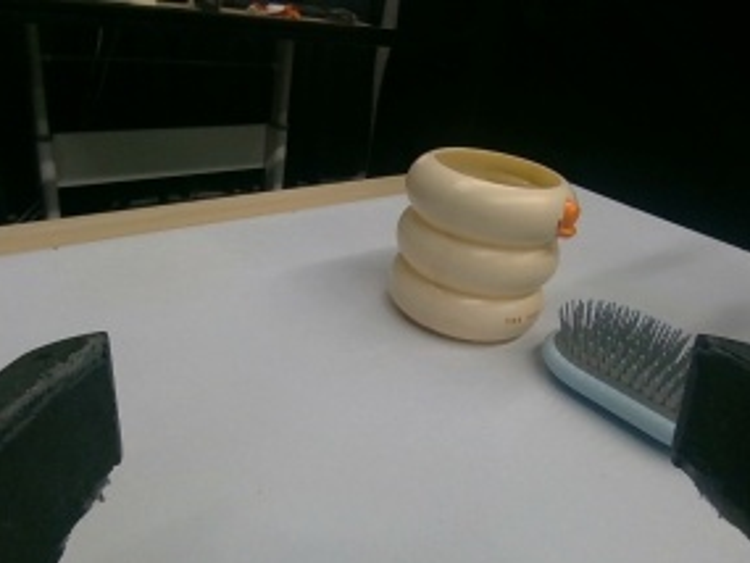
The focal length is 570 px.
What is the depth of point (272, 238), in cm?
45.4
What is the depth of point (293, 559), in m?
0.21
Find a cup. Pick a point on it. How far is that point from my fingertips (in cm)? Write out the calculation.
Where the fingertips would meet: at (393, 353), depth: about 11.4 cm
Cup: at (477, 243), depth: about 32.4 cm
Ahead = object depth - fingertip depth = 32.4 - 11.4 = 21.0 cm
Right of the fingertips: about 6.6 cm
Down from the fingertips: about -4.9 cm
Straight-line distance = sqrt(ahead^2 + right^2 + down^2) = sqrt(21.0^2 + 6.6^2 + (-4.9)^2) = 22.6 cm
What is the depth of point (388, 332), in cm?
35.9
